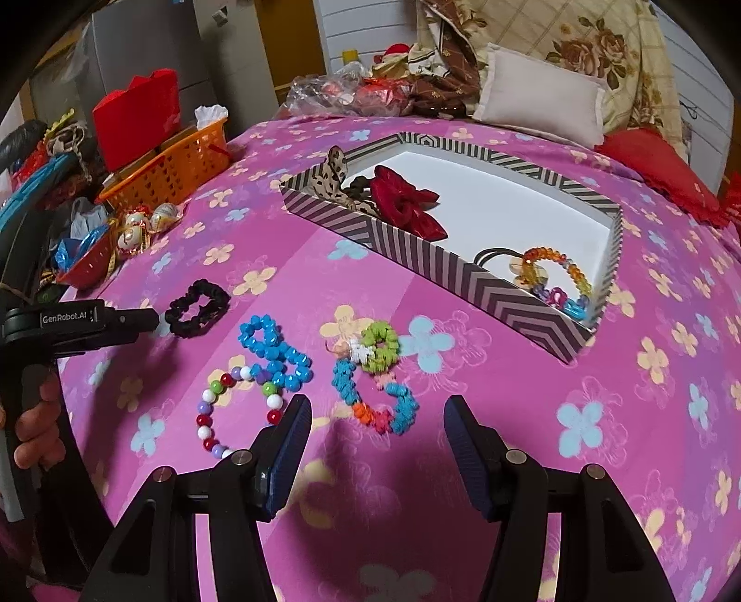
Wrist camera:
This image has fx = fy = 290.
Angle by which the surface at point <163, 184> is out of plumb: 10°
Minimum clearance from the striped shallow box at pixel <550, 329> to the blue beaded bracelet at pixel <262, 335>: 9.7 centimetres
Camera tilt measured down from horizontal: 48°
